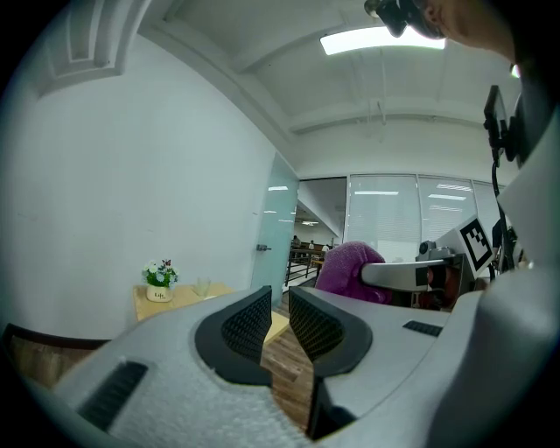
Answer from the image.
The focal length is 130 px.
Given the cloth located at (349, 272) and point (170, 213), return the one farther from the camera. Point (170, 213).
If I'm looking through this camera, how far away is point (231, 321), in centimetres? 6.1 cm or so.
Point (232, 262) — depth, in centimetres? Somewhere near 135.0 cm.
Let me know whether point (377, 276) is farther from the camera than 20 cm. no
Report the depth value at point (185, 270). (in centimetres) I'd estimate 92.6 cm.
